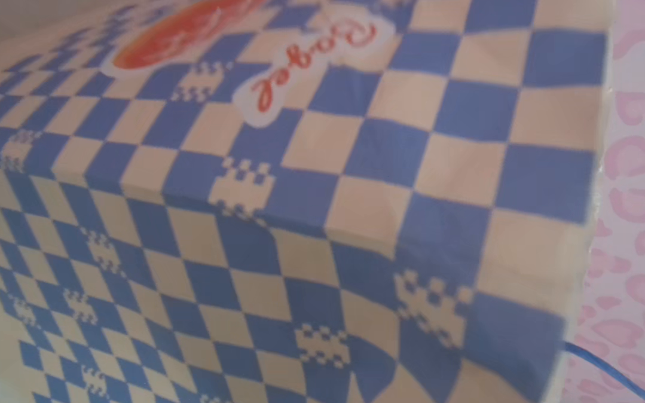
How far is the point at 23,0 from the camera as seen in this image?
274mm

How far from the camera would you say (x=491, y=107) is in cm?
6.0

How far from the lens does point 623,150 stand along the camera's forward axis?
0.506 metres

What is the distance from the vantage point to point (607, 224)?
0.575 meters

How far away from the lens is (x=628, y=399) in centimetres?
75.6

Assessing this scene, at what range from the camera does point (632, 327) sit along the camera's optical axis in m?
0.656

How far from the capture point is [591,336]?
718mm

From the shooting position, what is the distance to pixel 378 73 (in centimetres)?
7.3

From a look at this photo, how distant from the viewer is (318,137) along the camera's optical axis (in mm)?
72

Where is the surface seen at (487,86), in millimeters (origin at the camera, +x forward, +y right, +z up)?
(61, 25, 16)
